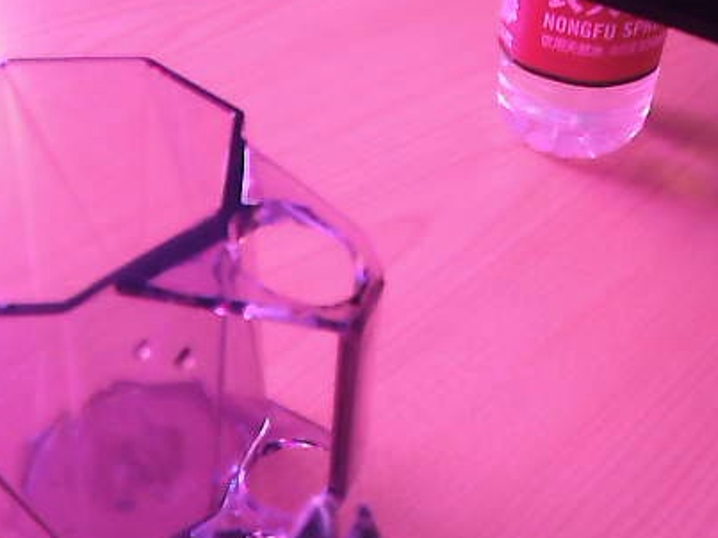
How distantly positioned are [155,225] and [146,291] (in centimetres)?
7.6

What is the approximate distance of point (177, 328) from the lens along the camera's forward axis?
0.487ft

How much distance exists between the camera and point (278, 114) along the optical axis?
35.1 cm

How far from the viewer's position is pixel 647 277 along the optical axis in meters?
0.275

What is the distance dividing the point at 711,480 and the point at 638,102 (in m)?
0.153

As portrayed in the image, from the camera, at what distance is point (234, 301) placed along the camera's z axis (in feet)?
0.492

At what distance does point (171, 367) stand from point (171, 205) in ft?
0.194

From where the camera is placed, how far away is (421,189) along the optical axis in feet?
1.024

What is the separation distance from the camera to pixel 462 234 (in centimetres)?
29.3

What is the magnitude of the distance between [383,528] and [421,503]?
0.012 metres

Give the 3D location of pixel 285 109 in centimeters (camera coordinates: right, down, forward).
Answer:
(-3.2, -7.0, 35.3)

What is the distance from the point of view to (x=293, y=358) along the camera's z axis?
0.253 meters

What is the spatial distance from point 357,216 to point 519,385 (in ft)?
0.308

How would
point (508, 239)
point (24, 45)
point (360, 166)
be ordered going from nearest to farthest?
point (508, 239) → point (360, 166) → point (24, 45)

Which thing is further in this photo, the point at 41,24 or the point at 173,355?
the point at 41,24

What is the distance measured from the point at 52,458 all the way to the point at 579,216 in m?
0.203

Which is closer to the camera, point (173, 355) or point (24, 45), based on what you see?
point (173, 355)

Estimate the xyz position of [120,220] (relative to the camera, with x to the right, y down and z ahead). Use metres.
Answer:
(-0.060, -0.013, 0.209)

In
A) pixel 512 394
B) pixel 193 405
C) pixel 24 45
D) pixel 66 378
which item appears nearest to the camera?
pixel 66 378

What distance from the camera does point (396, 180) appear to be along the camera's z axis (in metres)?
0.316

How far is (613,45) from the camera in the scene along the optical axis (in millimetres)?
284

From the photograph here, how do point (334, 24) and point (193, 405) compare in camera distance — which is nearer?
point (193, 405)

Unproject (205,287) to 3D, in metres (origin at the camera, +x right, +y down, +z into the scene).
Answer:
(-0.027, 0.003, 0.145)
